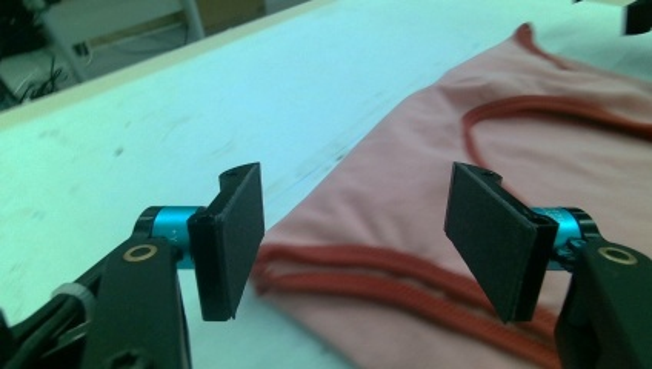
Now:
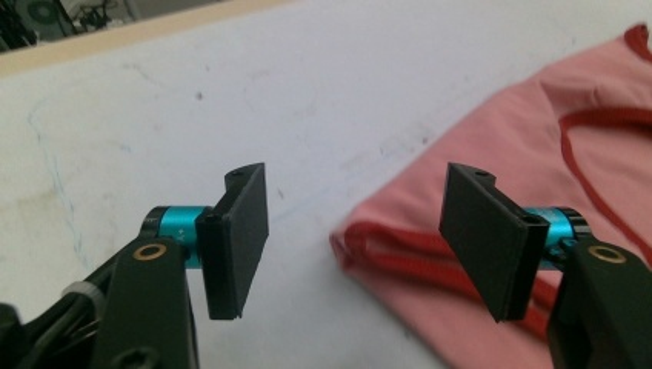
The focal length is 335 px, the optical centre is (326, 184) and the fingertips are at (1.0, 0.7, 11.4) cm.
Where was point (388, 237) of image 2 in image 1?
[293, 256]
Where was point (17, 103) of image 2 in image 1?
out of view
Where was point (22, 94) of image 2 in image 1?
out of view
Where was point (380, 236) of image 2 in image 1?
[285, 256]
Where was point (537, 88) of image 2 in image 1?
[435, 92]
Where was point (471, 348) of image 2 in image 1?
[386, 353]
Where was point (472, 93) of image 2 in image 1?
[384, 106]
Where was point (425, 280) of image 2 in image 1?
[336, 292]
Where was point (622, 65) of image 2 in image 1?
[512, 61]
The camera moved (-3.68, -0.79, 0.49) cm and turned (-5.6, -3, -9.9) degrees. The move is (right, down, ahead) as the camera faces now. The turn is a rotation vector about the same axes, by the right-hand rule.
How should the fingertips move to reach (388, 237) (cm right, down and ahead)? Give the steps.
In image 1: (293, 256)
Lens distortion: small
Without the rotation = (293, 256) rotated by (5.6, 3, 9.9) degrees = (302, 217)
Parallax in x = 302 - 388 = -86 px
Pixels from centre = 302 - 326 = -24 px
Depth = (focal length * move right - pixels from centre * move ahead) / parallax = (335 * (-3.68) - (-24) * 0.49) / (-86) = (-1232.8 - (-11.76)) / (-86) = -1221.04 / (-86) = 14.2 cm
Right of the camera = (x - centre x) * depth / focal length = (388 - 326) * 14.2 / 335 = 2.6 cm
Down from the camera = (y - centre y) * depth / focal length = (237 - 184) * 14.2 / 335 = 2.2 cm
Offset = (right, down, depth) - fingertips = (2.6, 2.2, 14.2) - (1.0, 0.7, 11.4) = (1.6, 1.5, 2.8) cm
Would closing now pinch that exact spot? no
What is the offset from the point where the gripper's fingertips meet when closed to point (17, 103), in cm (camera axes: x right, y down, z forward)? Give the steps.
In image 1: out of view, so can't triangulate
Estimated depth ~ 21.1 cm
Right of the camera = (x - centre x) * depth / focal length = (17 - 326) * 21.1 / 335 = -19.5 cm
Down from the camera = (y - centre y) * depth / focal length = (103 - 184) * 21.1 / 335 = -5.1 cm
Offset = (right, down, depth) - fingertips = (-19.5, -5.1, 21.1) - (1.0, 0.7, 11.4) = (-20.5, -5.8, 9.7) cm
Would closing now pinch that exact spot? no
